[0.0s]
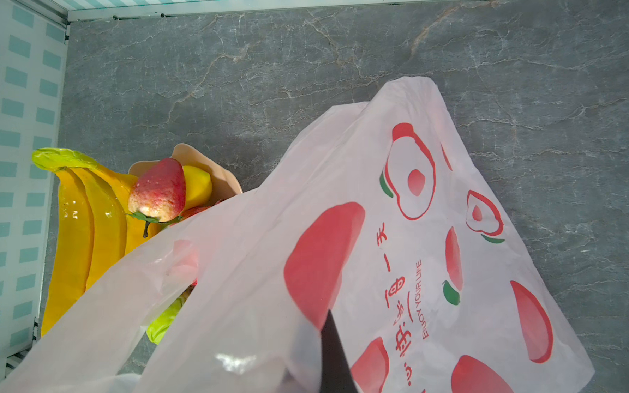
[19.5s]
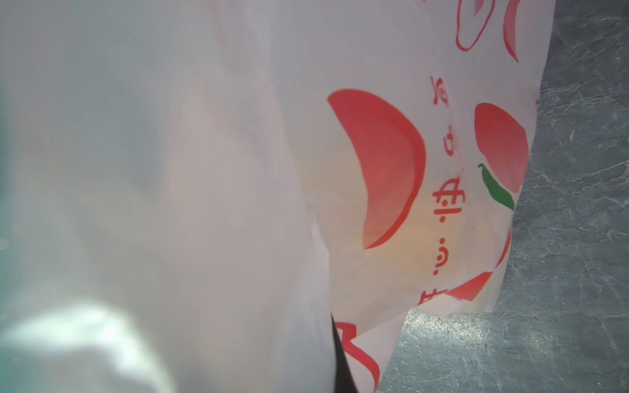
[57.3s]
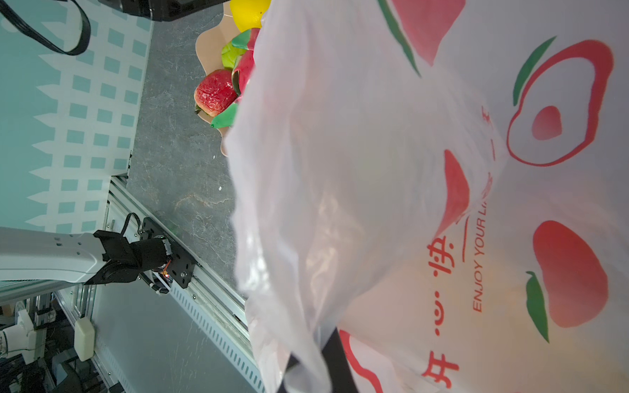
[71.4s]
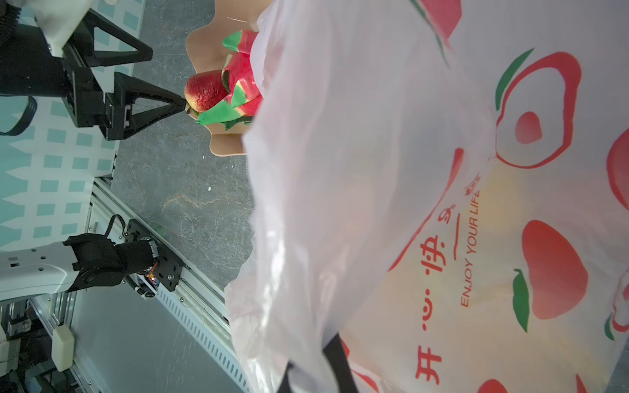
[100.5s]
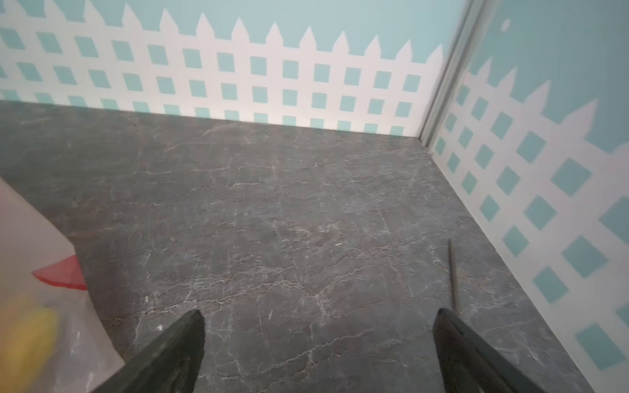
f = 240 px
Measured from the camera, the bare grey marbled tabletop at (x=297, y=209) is 30.5 centimeters away.
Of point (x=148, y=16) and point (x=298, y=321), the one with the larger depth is point (x=148, y=16).
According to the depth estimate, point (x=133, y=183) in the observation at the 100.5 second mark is 31.0 centimeters from the camera.
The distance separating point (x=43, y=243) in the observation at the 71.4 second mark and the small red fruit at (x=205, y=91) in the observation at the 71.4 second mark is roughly 66.9 centimeters.
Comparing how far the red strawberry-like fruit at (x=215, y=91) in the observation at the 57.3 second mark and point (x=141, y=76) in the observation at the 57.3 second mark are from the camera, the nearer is the red strawberry-like fruit at (x=215, y=91) in the observation at the 57.3 second mark.
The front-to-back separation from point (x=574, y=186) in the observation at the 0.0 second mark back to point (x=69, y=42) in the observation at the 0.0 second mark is 23.5 centimeters.
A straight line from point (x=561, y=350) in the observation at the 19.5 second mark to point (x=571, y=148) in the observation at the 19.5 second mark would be 18.2 centimeters long.
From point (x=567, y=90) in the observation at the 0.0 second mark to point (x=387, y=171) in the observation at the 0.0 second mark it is 28.5 centimeters.
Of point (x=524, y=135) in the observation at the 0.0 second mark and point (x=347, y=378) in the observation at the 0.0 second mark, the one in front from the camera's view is point (x=347, y=378) in the observation at the 0.0 second mark.
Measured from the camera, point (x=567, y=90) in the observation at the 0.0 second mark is 27.0 centimeters away.
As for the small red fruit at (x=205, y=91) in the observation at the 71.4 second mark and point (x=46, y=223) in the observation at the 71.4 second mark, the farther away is point (x=46, y=223) in the observation at the 71.4 second mark.
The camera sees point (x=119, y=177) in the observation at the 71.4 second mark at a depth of 61.0 centimeters.
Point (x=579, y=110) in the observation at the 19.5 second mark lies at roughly 21.3 centimeters from the camera.
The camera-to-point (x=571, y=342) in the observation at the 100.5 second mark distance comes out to 24.5 centimeters.
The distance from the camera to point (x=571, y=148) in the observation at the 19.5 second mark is 21.7 centimeters.
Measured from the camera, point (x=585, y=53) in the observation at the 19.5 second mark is 20.9 centimeters away.
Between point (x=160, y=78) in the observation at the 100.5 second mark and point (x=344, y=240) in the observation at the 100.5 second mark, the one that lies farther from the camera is point (x=160, y=78) in the observation at the 100.5 second mark.
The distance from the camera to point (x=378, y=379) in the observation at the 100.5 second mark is 18.1 centimeters.
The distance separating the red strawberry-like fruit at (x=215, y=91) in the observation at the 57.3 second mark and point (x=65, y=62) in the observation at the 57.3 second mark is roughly 46.5 centimeters.
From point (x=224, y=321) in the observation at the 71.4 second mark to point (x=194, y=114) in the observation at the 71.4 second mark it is 35.3 centimeters.
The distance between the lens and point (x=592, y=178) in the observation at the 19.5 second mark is 21.1 centimeters.
